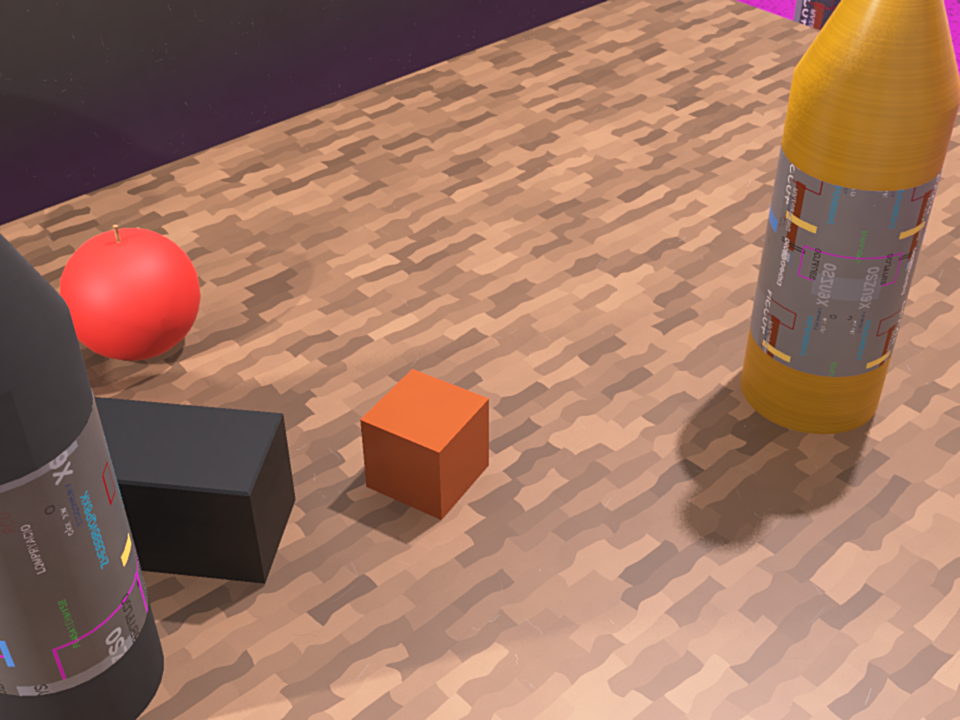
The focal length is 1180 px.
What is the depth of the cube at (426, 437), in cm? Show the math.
Real span ≈ 6.4 cm
Edges: (398, 500), (450, 384)
Span in pixels = √((450 - 398)² + (500 - 384)²) = 127 px
Depth = focal length · real span / span in pixels = 1180 · 6.4 / 127 = 59.5 cm
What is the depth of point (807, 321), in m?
0.593
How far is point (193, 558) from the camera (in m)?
0.547
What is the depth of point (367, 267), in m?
0.761
